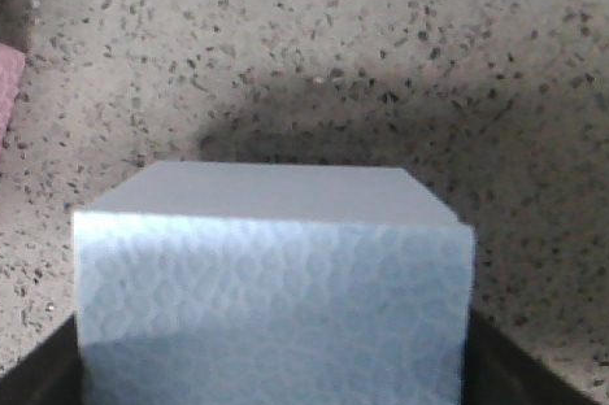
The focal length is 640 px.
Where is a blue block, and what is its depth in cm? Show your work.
Pixel: (273, 312)
Edge pixels: (78, 327), (465, 327)
Apparent size = 465 - 78 = 387 px
True size: about 5.7 cm
Distance from the camera = focal length * true size / apparent size = 640 * 5.7 / 387 = 9.4 cm
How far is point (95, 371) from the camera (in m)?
0.094
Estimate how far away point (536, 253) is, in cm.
15.7
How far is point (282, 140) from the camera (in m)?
0.164
